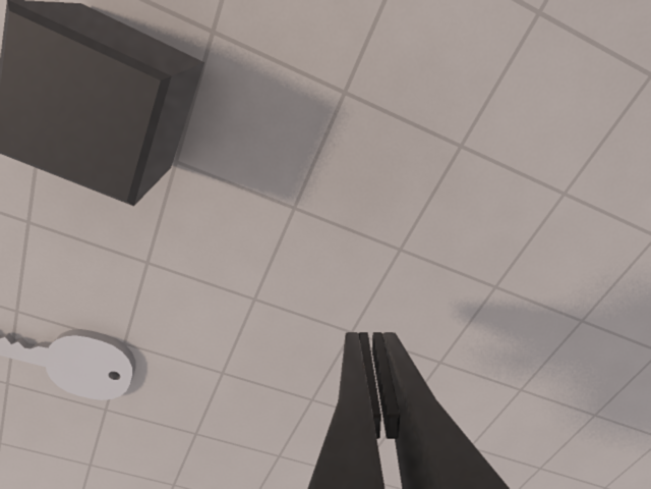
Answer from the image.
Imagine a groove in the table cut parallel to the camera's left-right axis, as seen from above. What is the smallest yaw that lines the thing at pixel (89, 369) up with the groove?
21°
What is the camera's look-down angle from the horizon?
62°
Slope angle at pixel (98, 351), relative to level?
0°
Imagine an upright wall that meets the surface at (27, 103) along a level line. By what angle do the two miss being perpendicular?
0°
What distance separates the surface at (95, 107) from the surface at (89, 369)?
3.8 in
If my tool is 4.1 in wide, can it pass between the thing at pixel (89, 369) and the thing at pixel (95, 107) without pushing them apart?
No
